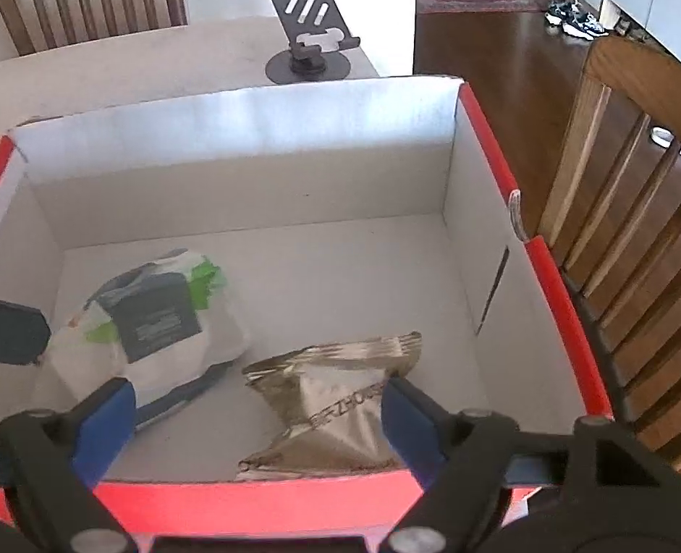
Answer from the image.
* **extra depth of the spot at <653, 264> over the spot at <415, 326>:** 272 mm
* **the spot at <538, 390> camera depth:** 217 mm
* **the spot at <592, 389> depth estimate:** 177 mm
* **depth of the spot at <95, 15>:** 1078 mm
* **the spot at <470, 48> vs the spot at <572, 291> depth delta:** 1289 mm
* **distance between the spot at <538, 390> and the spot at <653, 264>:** 486 mm
